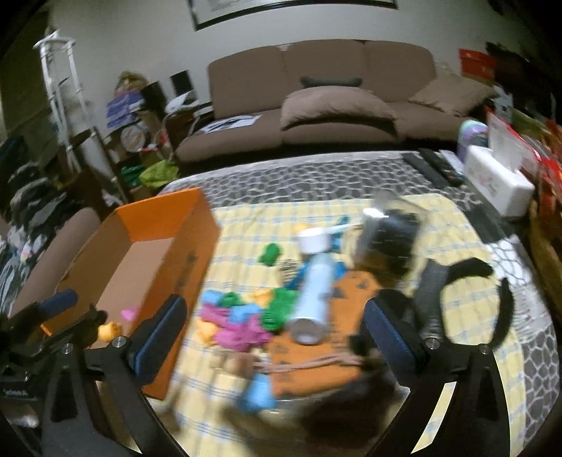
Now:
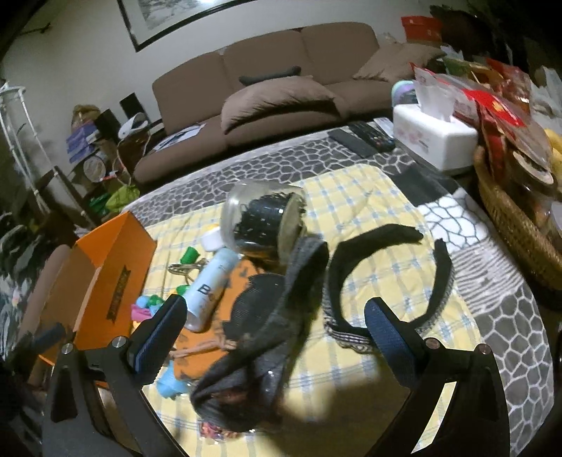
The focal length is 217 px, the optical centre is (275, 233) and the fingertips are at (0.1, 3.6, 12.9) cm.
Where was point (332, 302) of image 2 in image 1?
[438, 321]
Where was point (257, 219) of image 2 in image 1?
[392, 234]
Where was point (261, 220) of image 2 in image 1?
[398, 235]
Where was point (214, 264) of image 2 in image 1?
[325, 270]
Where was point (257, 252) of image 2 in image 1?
[378, 265]
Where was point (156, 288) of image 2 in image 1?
[226, 282]
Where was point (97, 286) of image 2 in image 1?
[160, 271]
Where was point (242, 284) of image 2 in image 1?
[362, 297]
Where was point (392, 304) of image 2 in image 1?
[471, 328]
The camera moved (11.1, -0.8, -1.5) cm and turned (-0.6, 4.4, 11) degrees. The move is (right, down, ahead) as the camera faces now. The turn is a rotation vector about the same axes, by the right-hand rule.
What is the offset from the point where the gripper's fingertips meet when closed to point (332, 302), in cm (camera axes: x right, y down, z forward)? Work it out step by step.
Match in image 1: (438, 321)
Lens distortion: too large to triangulate
Depth by eye ≈ 18.2 cm
Right of the camera ≈ 5.1 cm
Down from the camera ≈ 6.1 cm
From the fingertips = (right, down, depth) - fingertips = (5.1, 6.1, 18.2) - (0.1, 3.6, 12.9) = (5.0, 2.5, 5.3) cm
Is that point where the fingertips would close? no
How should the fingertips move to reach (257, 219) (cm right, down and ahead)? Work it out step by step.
Match in image 1: (392, 234)
Lens distortion: too large to triangulate
Depth by eye ≈ 19.6 cm
Right of the camera = (x - centre x) · depth / focal length = (257 - 275) · 19.6 / 217 = -1.6 cm
Down from the camera = (y - centre y) · depth / focal length = (219 - 233) · 19.6 / 217 = -1.3 cm
From the fingertips = (right, down, depth) - fingertips = (-1.6, -1.3, 19.6) - (0.1, 3.6, 12.9) = (-1.7, -4.9, 6.7) cm
Is that point where the fingertips would close? no
